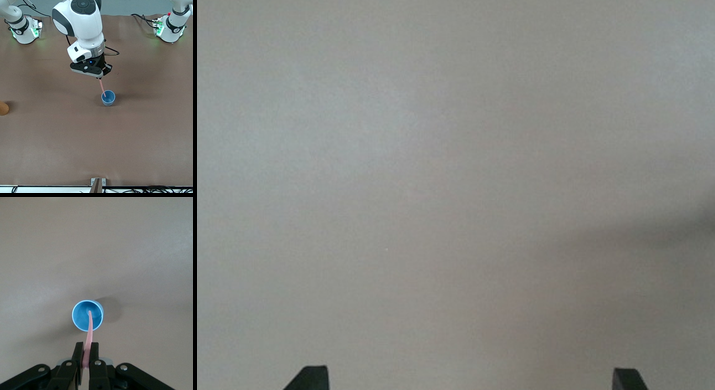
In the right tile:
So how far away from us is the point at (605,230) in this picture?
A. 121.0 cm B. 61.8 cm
B
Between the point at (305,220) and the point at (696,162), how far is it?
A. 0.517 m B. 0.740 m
A
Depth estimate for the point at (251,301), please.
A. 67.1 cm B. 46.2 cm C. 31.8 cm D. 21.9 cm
A
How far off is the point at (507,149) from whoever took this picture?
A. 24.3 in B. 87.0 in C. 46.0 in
A
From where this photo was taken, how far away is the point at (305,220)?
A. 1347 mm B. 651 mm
B
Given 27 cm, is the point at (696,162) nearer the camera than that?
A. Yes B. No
B
